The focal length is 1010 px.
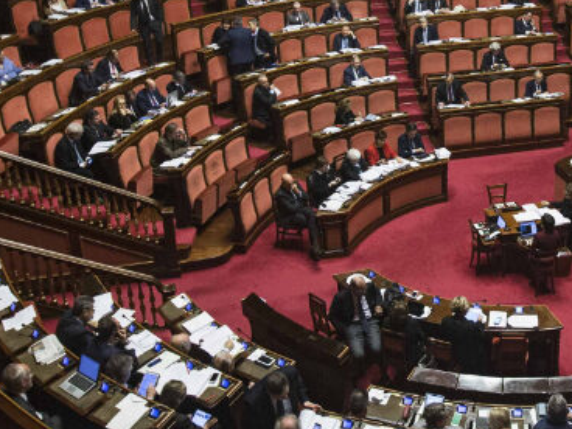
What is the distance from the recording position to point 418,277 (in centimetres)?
1069

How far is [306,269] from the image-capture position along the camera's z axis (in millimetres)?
10929

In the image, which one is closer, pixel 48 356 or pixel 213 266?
pixel 48 356

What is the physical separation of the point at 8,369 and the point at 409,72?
31.1 feet

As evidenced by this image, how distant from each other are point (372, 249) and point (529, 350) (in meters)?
3.14

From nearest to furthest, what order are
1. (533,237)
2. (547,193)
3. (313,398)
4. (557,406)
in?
(557,406) → (313,398) → (533,237) → (547,193)

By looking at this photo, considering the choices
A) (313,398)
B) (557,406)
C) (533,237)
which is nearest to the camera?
(557,406)

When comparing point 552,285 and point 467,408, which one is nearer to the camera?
point 467,408

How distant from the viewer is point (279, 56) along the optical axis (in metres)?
13.9

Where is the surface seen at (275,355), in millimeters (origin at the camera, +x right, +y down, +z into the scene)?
(-55, 1089, 7907)

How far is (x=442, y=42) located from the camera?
14.4 meters

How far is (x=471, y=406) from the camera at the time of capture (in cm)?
713

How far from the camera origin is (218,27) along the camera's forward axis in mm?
14021

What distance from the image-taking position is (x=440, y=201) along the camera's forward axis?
12.5 m

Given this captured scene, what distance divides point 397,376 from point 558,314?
1941mm

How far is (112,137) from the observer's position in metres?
11.0

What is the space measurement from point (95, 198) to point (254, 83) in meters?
3.74

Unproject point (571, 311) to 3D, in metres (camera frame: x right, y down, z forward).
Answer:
(2.87, 0.98, 9.81)

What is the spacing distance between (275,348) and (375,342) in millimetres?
855

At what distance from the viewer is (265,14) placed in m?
14.2

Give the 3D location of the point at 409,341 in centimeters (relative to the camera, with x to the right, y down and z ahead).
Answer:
(108, 110, 865)

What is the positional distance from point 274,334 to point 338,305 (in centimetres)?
70

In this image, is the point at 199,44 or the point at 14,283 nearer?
the point at 14,283
